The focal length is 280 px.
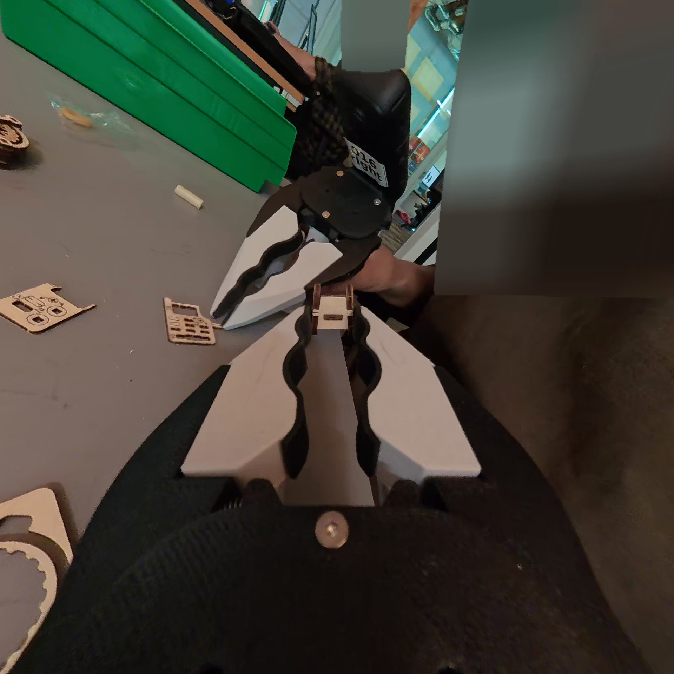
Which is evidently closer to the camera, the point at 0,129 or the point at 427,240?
the point at 0,129

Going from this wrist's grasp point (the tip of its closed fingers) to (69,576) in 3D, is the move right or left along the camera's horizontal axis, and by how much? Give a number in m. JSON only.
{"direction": "left", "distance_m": 0.045}

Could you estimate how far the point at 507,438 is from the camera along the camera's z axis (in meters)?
0.071

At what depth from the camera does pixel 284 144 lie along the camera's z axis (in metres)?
0.368

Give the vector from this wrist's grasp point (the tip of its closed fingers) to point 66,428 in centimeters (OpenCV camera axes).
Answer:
(-11.4, 5.3, -3.4)

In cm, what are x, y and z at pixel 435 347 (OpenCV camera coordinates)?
(10.0, 1.1, 28.7)

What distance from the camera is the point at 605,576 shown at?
0.138 m

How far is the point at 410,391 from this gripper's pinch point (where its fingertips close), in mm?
78

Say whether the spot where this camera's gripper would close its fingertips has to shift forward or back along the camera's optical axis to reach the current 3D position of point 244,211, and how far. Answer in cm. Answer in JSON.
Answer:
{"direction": "forward", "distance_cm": 19.7}

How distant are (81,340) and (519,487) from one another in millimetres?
191

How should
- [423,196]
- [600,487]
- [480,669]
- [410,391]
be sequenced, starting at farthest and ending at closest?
[423,196]
[600,487]
[410,391]
[480,669]

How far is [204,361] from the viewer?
0.181 m

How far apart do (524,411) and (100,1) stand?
50.5cm

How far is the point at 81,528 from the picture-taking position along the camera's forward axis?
10.4 centimetres

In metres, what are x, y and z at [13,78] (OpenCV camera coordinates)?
(-0.278, -0.222, 0.243)

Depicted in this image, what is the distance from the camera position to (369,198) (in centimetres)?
22.4

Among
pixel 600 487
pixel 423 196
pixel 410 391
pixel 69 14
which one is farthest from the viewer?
pixel 423 196

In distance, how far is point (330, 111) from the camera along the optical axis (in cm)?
151.5

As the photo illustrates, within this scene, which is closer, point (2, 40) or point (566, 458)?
point (566, 458)

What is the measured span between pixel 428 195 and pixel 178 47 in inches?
188.29

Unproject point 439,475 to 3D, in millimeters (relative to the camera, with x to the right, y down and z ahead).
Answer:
(23, 31, 63)

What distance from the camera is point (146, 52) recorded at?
29.0 centimetres

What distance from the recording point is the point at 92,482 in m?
0.113

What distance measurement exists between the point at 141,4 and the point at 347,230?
30.5 cm

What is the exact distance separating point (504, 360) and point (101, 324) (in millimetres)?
268

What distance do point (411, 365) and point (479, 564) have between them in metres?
0.056

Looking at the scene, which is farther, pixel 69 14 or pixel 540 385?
pixel 69 14
